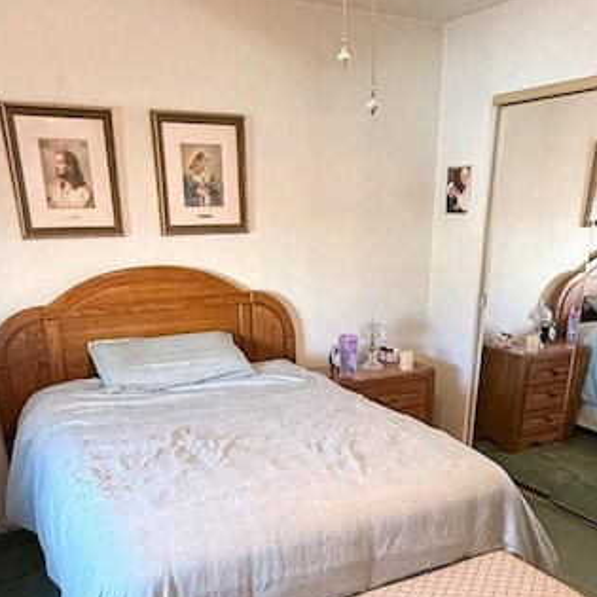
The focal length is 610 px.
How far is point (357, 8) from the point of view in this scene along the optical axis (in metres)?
3.39

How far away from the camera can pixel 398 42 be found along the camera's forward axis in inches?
140

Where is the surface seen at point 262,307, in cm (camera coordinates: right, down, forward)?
(-19, 8, 330)

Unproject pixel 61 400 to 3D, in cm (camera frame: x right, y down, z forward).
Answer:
(-99, 44, 255)

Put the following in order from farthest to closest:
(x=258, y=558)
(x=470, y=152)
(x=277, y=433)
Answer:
(x=470, y=152) → (x=277, y=433) → (x=258, y=558)

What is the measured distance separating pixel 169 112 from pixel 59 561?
209 centimetres

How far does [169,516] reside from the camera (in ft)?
5.09

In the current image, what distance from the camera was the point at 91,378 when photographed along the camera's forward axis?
294 centimetres

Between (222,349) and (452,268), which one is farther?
(452,268)

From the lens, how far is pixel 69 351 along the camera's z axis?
2.92 metres

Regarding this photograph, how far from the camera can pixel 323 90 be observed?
3395 millimetres

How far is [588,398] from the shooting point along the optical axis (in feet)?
9.88

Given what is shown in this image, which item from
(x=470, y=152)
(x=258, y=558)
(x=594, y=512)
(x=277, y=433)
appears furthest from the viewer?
(x=470, y=152)

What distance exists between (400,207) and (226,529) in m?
2.59

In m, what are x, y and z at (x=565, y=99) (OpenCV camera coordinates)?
(1.27, -0.91, 3.05)

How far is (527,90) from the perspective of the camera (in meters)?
3.16

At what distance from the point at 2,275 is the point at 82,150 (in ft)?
2.16

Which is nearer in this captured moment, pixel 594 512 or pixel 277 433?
pixel 277 433

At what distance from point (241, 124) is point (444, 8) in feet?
3.95

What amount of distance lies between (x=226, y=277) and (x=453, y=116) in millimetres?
1599

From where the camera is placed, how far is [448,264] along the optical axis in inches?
146

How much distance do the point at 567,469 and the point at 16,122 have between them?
3112 mm

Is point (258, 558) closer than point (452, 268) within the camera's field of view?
Yes
